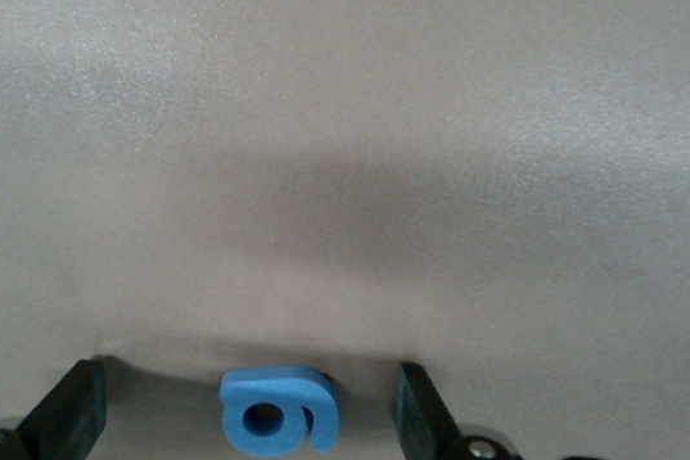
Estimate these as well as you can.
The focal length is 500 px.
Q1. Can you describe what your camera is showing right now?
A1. I see a small blue piece shaped like a letter or number lying between my dark gripper fingers on a plain, slightly shiny greyish-beige surface.

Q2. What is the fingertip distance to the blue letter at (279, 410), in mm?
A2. 21 mm

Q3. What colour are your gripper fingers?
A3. My gripper fingers are black.

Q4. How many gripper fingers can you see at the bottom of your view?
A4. Two gripper fingers.

